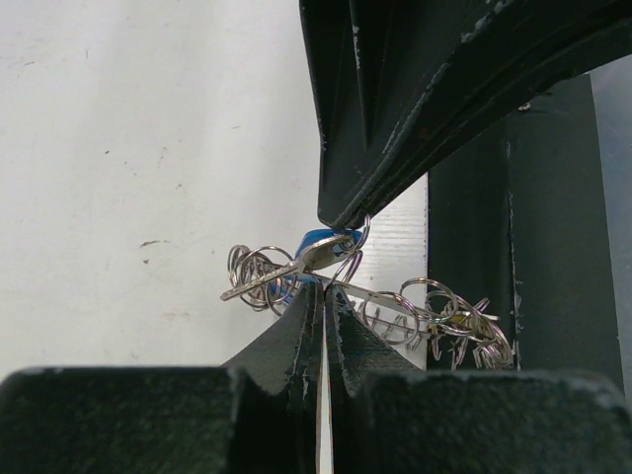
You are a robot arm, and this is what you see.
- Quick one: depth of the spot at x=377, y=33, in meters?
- 0.112 m
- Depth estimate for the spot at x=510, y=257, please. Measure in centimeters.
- 31.3 cm
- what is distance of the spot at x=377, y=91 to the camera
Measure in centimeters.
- 11.8 cm
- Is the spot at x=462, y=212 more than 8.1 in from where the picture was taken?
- yes
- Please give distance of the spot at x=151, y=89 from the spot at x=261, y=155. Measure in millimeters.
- 141 mm
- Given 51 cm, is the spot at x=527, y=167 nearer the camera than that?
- yes
